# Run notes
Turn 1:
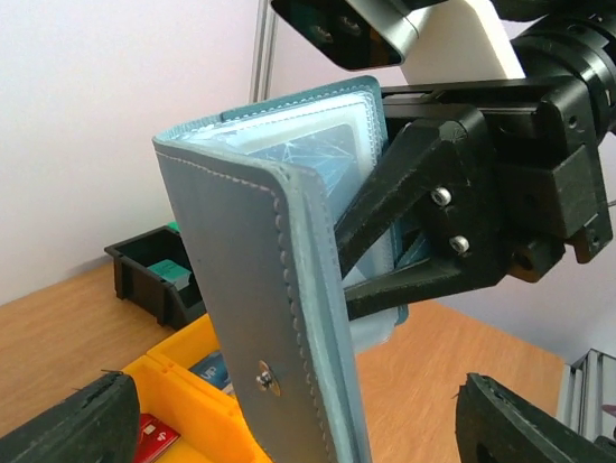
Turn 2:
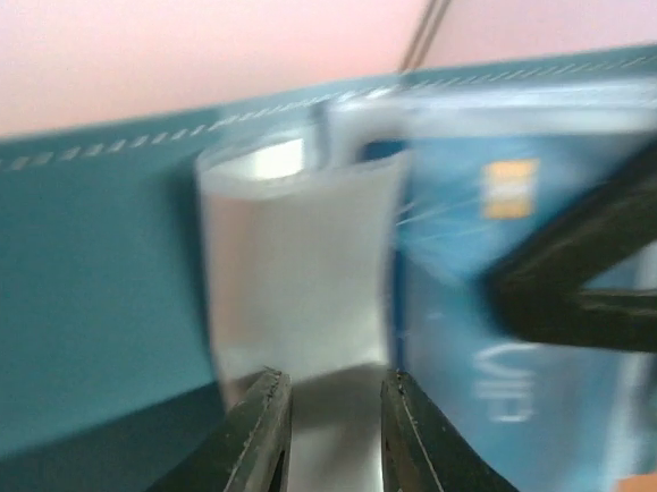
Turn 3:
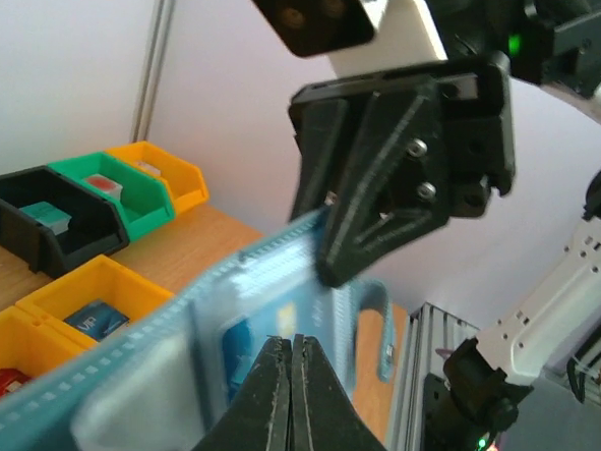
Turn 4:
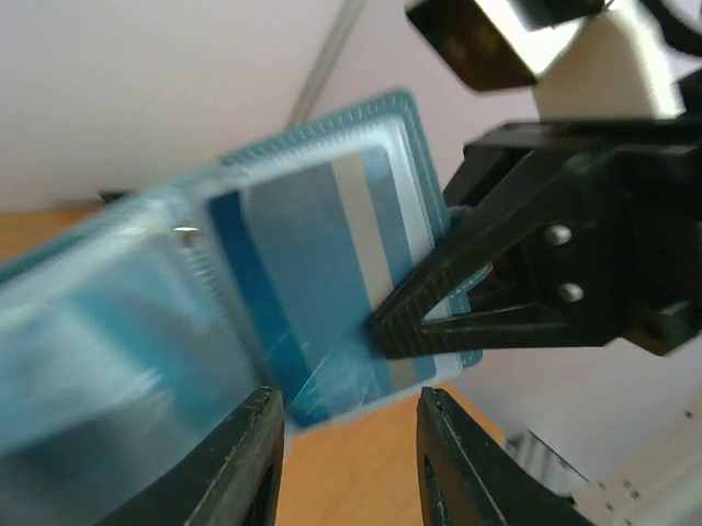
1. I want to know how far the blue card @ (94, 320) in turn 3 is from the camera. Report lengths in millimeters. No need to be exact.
469 millimetres
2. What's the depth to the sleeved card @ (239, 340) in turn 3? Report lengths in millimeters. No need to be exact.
112 millimetres
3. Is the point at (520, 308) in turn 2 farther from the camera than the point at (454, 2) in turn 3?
no
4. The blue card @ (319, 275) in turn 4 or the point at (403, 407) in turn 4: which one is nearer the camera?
the blue card @ (319, 275) in turn 4
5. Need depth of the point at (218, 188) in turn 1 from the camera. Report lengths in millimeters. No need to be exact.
86 millimetres
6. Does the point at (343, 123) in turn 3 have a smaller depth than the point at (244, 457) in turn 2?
no
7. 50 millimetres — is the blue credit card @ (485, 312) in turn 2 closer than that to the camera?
no
